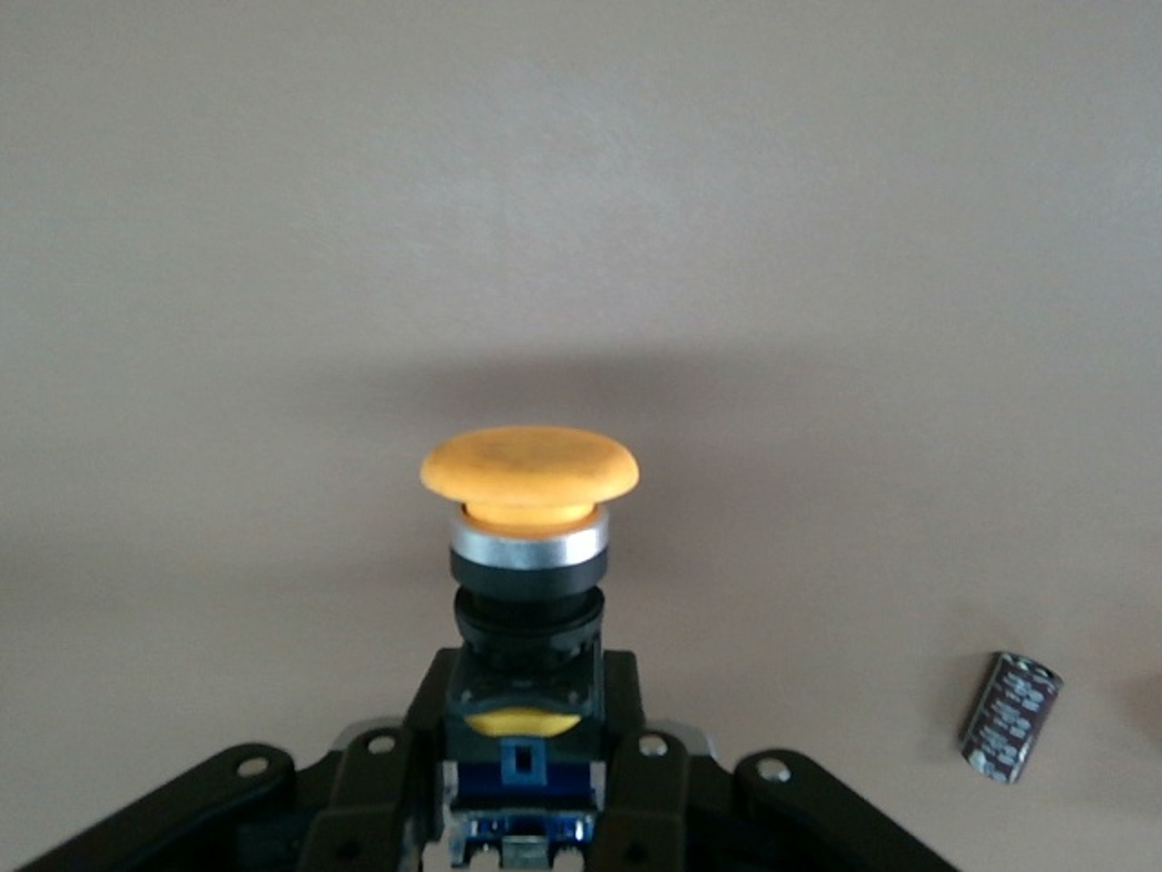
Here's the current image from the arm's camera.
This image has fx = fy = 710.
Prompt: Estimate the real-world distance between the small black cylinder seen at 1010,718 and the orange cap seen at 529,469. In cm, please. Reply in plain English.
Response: Going straight from the small black cylinder seen at 1010,718 to the orange cap seen at 529,469 covers 35.2 centimetres.

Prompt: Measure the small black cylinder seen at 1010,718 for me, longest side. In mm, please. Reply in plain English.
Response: The true length of the small black cylinder seen at 1010,718, not its pixel size, is 65 millimetres.

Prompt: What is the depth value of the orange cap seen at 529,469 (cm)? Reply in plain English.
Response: The camera is separated from the orange cap seen at 529,469 by 13.5 centimetres.

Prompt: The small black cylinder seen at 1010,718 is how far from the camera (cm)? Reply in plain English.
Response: Seen from the camera, the small black cylinder seen at 1010,718 lies at a depth of 36.1 centimetres.

